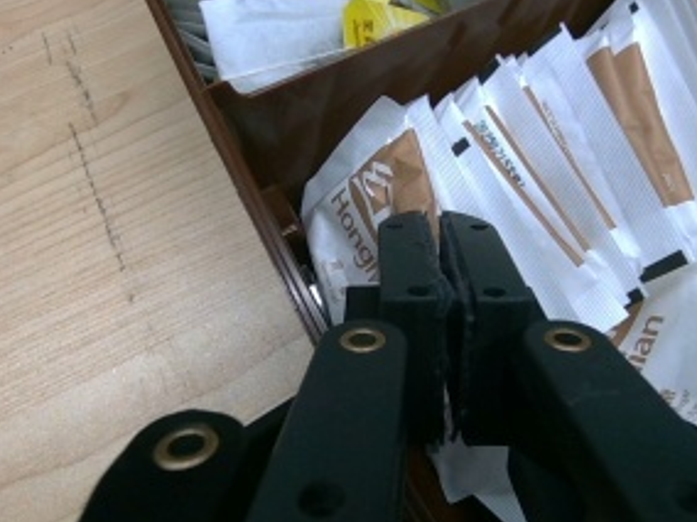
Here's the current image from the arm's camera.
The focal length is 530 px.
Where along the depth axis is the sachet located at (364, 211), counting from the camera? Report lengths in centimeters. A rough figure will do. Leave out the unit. 12
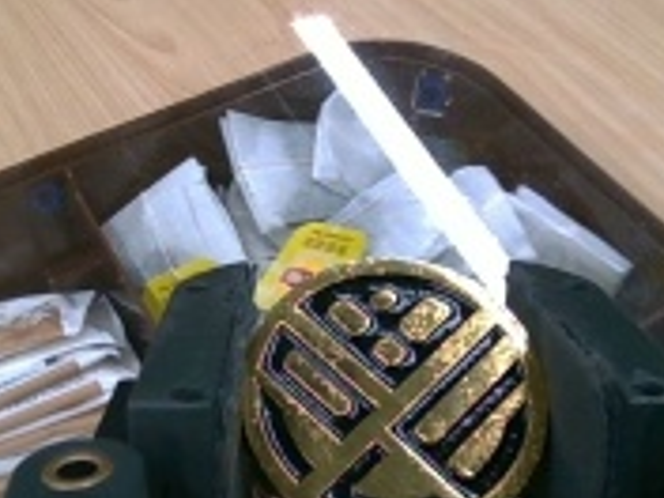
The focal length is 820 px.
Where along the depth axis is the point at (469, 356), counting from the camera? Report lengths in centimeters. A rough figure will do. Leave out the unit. 8
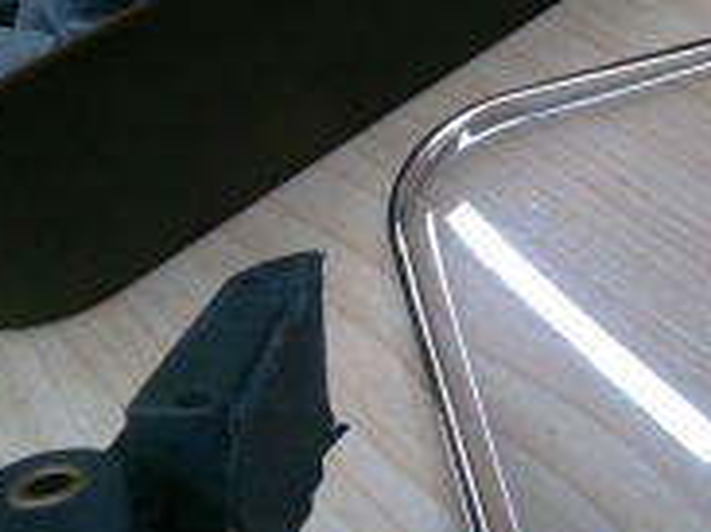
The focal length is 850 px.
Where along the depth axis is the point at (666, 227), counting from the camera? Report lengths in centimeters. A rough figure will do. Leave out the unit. 19
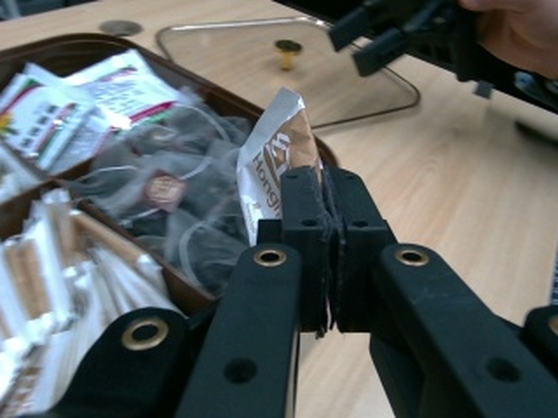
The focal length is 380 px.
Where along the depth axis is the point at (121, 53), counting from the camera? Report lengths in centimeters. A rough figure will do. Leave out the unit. 31
